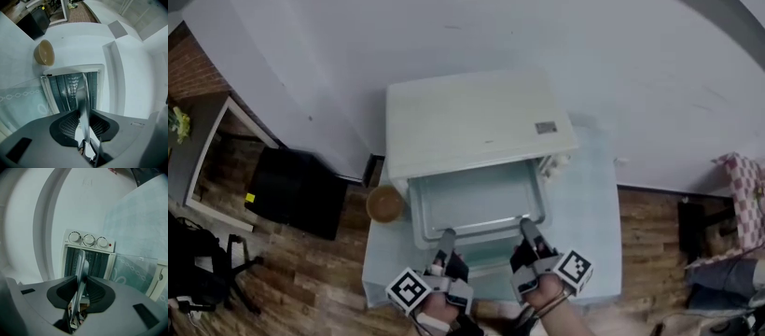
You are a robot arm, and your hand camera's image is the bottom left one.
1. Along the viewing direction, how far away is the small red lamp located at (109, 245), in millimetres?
The depth is 219 millimetres.
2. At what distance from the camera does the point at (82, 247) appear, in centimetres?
It's about 21.4 centimetres away.
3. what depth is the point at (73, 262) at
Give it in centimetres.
It's roughly 23.3 centimetres from the lens.
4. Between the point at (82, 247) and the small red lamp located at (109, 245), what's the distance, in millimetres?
Approximately 131 millimetres.
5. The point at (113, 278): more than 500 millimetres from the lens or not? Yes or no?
no
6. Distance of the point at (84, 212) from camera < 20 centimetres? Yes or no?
no
